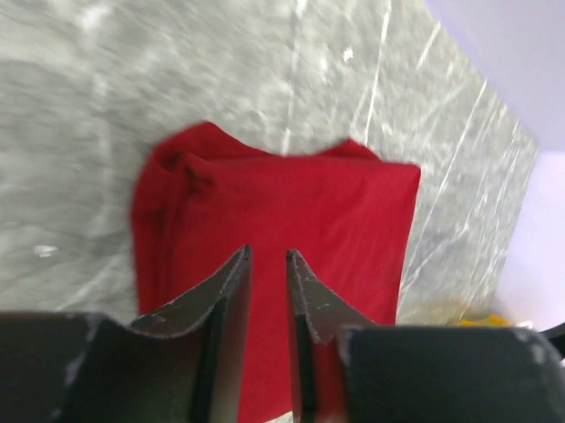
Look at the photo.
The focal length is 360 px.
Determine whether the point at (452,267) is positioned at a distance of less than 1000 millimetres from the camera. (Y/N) Y
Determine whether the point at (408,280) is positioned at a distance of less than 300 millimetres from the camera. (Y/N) N
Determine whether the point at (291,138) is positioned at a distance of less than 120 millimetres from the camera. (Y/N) N
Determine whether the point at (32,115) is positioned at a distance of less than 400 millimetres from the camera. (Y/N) Y
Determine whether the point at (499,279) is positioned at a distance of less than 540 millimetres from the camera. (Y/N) N
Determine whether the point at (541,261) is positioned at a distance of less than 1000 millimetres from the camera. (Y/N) Y
